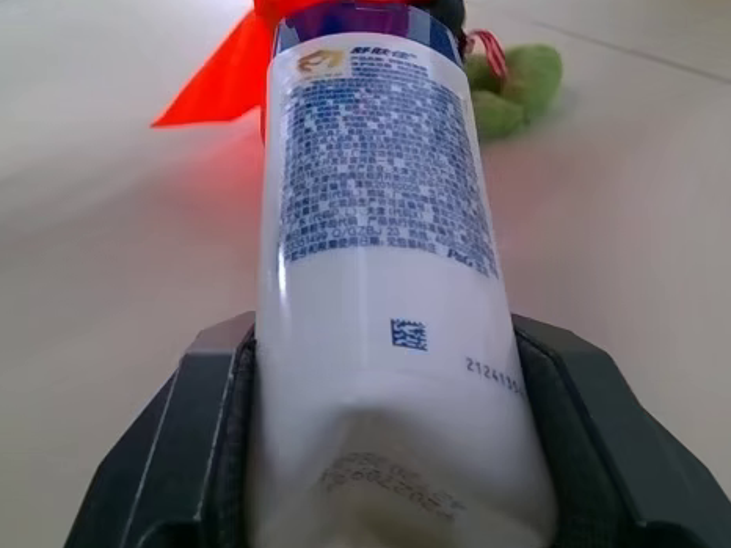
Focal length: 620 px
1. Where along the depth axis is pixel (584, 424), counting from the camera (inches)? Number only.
2.5
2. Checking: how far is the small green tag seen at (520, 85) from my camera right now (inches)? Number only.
10.4
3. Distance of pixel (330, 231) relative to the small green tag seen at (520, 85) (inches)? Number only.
8.2
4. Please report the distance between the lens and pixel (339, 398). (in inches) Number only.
2.6
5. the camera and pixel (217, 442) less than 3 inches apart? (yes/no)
yes
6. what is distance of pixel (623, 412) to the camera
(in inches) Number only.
2.6
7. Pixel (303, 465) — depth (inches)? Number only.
2.6
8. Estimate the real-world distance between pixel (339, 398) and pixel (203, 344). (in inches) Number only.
0.8
